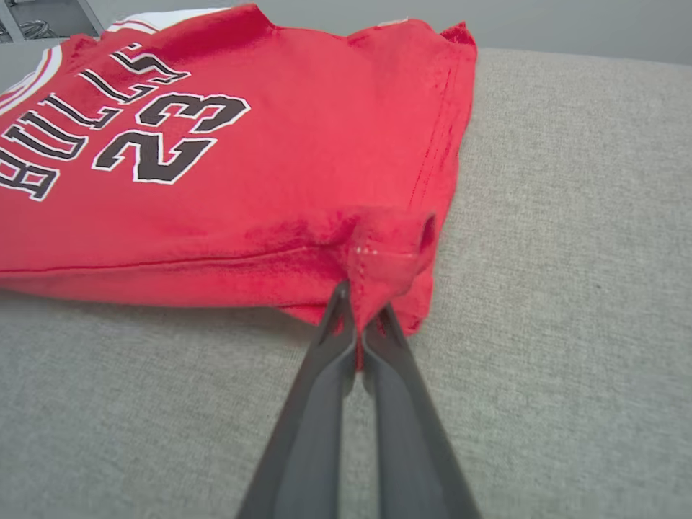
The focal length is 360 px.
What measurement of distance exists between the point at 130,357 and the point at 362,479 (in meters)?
0.110

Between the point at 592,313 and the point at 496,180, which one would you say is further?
the point at 496,180

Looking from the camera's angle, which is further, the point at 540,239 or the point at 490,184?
the point at 490,184

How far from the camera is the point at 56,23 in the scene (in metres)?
1.640

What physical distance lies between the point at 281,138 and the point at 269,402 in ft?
0.485

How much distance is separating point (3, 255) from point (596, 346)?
0.282 m

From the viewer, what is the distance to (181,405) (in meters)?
0.141

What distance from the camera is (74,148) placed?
0.227 metres

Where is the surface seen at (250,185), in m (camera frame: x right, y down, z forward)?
(-0.051, -0.040, 0.190)

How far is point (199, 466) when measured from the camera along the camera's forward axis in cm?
12.9

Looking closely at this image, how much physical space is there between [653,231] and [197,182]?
0.230m

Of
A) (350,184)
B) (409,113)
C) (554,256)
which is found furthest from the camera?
(409,113)

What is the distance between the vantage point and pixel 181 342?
0.504 ft

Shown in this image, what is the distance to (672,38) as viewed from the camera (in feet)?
1.210

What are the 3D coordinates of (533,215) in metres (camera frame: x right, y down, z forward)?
(0.092, -0.022, 0.171)

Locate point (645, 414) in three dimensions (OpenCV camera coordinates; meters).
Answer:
(0.106, 0.055, 0.121)

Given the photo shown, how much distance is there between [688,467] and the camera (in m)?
0.111

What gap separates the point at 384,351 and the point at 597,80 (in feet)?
0.896

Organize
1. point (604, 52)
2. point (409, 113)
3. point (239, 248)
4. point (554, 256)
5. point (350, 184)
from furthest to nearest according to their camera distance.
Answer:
point (604, 52) → point (409, 113) → point (350, 184) → point (554, 256) → point (239, 248)

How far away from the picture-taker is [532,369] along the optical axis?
0.133 m

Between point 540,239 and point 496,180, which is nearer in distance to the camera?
point 540,239

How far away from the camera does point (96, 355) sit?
15.5 centimetres

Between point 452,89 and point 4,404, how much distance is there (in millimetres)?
289
